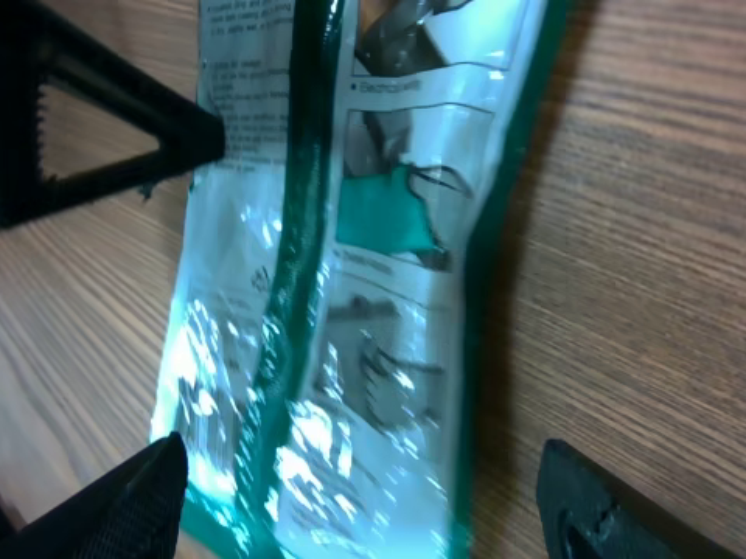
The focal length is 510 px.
1. From the hand camera, give the green-and-silver plastic package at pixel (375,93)'s vertical offset from the gripper centerline. Tell me briefly.
60 millimeters up relative to the gripper axis.
2. how far do I still have to push forward to be even with the green-and-silver plastic package
Tell me briefly.
About 76 millimeters.
